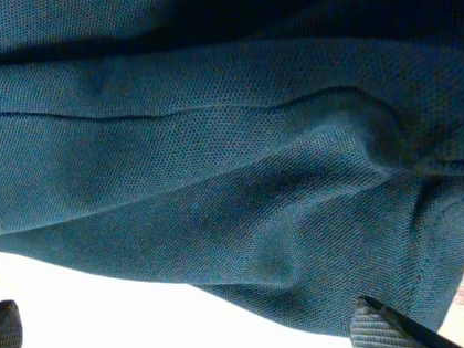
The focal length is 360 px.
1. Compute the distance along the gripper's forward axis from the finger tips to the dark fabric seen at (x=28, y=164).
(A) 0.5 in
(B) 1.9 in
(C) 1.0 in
B
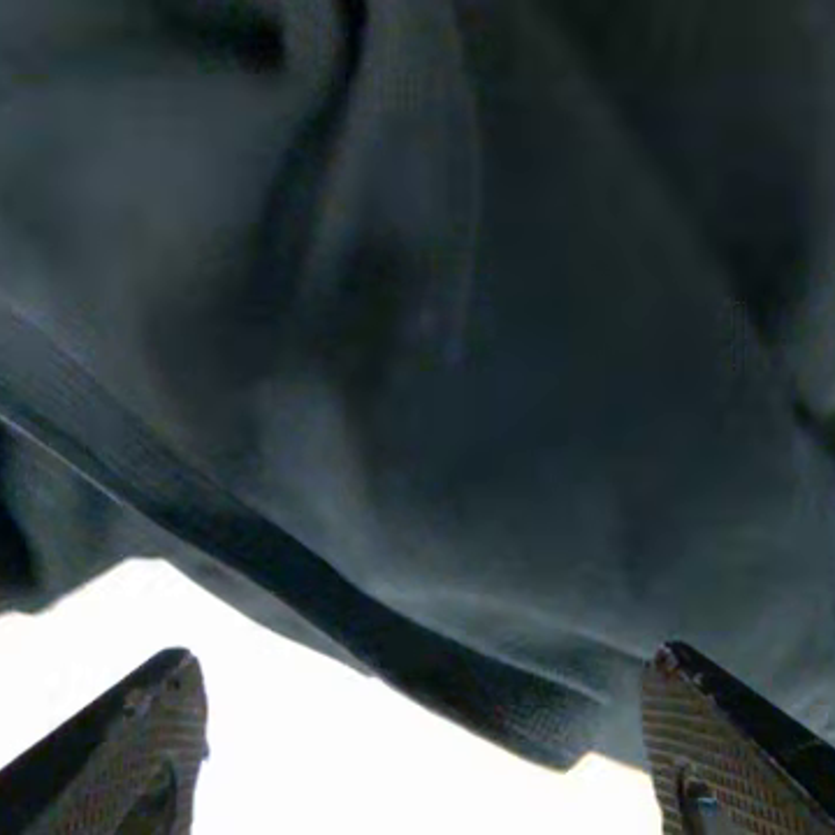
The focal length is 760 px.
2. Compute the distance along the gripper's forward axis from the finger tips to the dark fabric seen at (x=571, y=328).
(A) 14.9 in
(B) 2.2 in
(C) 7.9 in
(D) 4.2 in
B
